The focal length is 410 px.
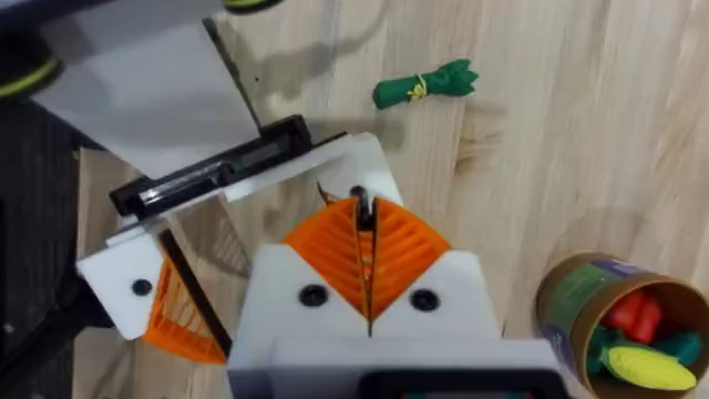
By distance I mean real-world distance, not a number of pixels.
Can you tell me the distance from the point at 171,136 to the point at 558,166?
0.40 m

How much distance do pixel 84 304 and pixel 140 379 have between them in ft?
0.35

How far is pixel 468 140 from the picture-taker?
0.42 meters

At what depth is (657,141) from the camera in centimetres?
45.3

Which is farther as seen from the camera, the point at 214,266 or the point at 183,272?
the point at 214,266

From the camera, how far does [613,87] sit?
435 mm

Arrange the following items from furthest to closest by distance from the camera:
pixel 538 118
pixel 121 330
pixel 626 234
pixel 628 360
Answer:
1. pixel 626 234
2. pixel 538 118
3. pixel 628 360
4. pixel 121 330

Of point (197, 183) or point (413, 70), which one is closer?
point (197, 183)

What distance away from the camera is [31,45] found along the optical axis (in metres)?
0.10

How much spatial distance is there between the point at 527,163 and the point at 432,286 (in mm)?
343

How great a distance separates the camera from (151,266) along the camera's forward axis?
22.2 centimetres

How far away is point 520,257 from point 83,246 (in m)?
0.45

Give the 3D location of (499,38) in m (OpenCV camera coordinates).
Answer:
(0.141, -0.157, 0.408)

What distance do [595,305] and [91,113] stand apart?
1.340 feet

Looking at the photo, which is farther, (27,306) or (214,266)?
(27,306)

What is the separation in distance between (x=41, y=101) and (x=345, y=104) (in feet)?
0.96

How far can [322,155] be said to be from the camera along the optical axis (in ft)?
0.69

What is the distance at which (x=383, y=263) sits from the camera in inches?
6.10

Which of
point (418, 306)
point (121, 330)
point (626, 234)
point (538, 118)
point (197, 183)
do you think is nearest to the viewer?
point (418, 306)

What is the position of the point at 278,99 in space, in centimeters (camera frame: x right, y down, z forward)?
(-7.7, -9.1, 38.8)

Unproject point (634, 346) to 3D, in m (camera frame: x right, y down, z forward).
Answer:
(0.258, 0.143, 0.380)

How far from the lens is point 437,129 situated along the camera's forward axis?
41.4 cm

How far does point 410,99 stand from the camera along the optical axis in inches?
15.36
